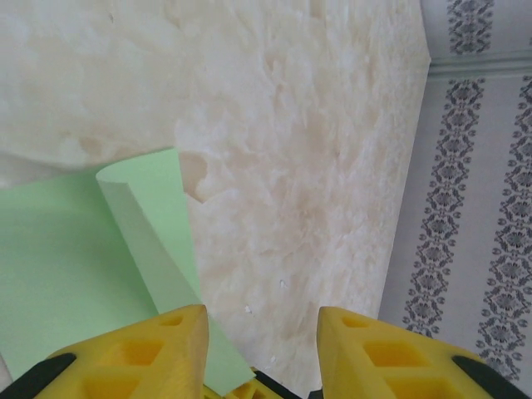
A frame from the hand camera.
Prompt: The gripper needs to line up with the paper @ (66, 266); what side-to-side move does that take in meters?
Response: 0.083 left

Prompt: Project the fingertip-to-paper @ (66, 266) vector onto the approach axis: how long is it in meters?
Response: 0.041

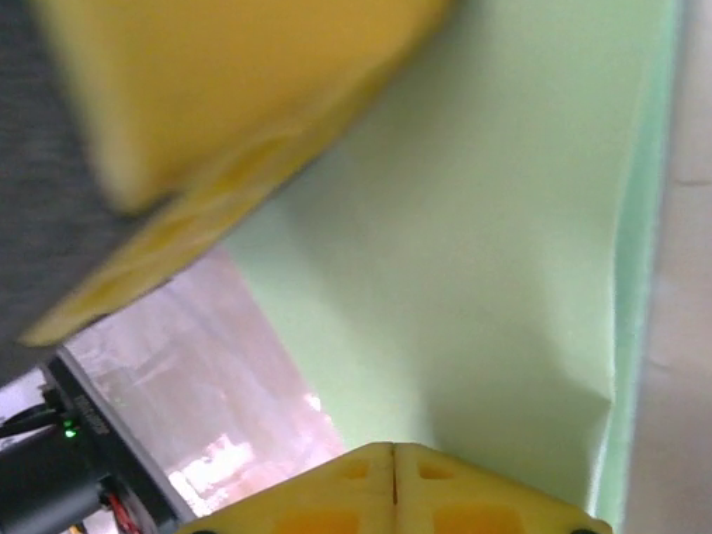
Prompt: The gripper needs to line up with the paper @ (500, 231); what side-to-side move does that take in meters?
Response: 0.014 right

